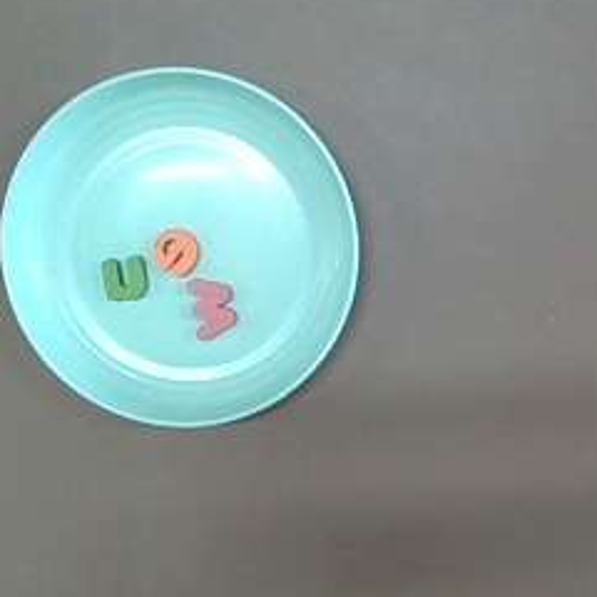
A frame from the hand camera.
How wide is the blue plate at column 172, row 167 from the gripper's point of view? Around 7.8 inches across.
